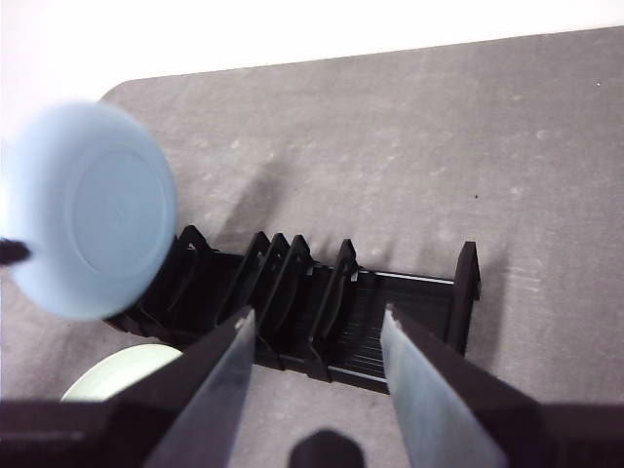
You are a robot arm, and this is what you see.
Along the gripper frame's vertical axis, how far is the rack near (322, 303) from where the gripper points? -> Down 116 mm.
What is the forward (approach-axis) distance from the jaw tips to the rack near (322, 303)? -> ~206 mm.
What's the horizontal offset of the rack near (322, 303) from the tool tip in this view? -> Right 3 mm.
